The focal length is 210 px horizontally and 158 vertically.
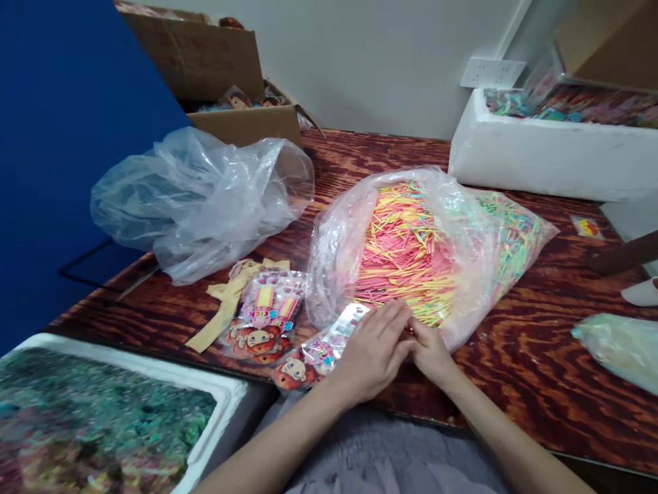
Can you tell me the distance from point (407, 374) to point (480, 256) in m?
0.284

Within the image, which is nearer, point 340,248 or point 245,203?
point 245,203

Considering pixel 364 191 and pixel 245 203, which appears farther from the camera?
pixel 364 191

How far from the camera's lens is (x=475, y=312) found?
0.317m

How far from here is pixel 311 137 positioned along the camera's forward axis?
0.956 meters

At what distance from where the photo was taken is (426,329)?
0.971 feet

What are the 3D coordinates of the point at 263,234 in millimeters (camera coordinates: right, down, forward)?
(-151, -41, 532)

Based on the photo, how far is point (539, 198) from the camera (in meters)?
0.597

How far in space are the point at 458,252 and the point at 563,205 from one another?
557 mm

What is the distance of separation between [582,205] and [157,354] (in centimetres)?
115.5

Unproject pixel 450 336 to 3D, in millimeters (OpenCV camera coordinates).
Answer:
(201, 197, 329)

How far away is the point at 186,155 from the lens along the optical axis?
0.383 m

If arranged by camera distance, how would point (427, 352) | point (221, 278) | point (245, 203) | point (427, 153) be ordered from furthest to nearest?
1. point (427, 153)
2. point (221, 278)
3. point (245, 203)
4. point (427, 352)

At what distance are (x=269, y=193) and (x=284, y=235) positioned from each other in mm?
139

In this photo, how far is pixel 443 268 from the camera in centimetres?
40.8

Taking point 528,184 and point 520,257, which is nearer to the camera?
point 520,257

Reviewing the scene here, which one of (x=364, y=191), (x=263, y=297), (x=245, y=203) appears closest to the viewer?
(x=245, y=203)

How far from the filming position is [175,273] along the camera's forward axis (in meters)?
0.433

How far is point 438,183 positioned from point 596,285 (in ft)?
1.555

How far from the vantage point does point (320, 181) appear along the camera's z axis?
72.9 centimetres

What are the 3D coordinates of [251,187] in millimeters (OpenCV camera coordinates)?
(-118, -123, 353)

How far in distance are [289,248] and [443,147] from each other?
2.929 ft

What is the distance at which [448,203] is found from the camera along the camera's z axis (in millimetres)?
408
